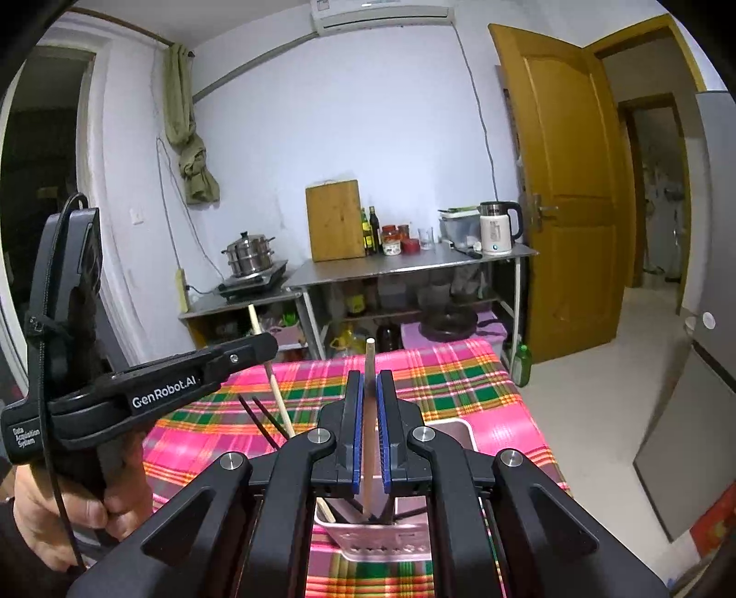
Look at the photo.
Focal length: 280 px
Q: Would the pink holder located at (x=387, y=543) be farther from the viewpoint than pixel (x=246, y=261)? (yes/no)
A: No.
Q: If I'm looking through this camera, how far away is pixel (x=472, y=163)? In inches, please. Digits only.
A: 55.1
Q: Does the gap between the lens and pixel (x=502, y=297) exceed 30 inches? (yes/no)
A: Yes.
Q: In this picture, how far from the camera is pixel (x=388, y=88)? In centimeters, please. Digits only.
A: 125.9
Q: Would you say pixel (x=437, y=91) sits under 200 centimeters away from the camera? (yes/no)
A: Yes.
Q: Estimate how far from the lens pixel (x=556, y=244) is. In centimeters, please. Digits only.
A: 118.6
